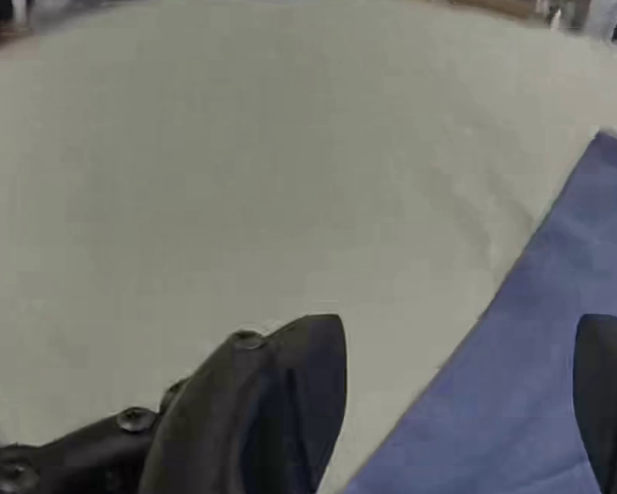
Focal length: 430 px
> Which of these is closer to the viewer: the point at (382, 249) or the point at (416, 433)?
The point at (416, 433)
> Is the camera more than 0.54 m away from the point at (581, 251)? Write 1 for yes and 0 for no.
0
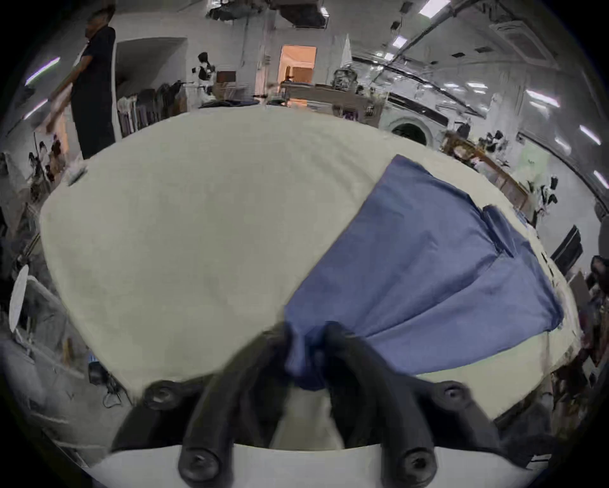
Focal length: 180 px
> Which of these is closer to the viewer: the point at (382, 105) or the point at (280, 177)?
The point at (280, 177)
> Is the camera more than 0.59 m away from the point at (280, 153)? Write 1 for yes and 0 for no.
0
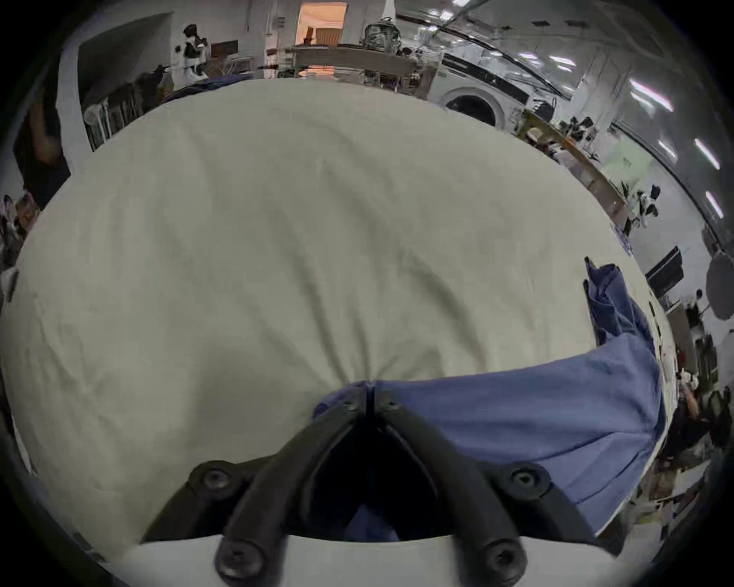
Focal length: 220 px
> Is the camera more than 0.3 m away from the point at (533, 149)? Write 1 for yes and 0 for no.
1
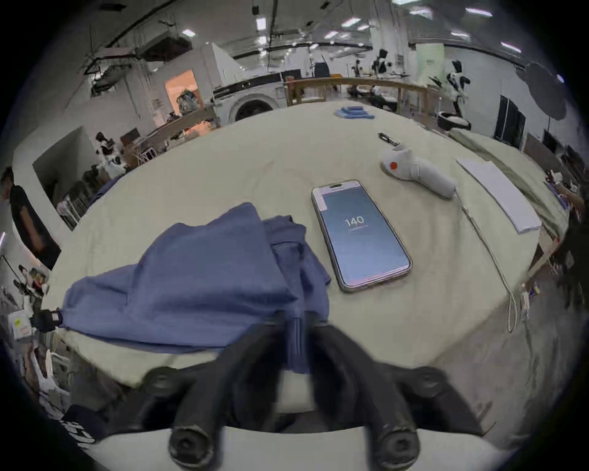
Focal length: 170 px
> Is the camera more than 0.2 m away from the point at (271, 255)? Write 1 for yes and 0 for no.
0
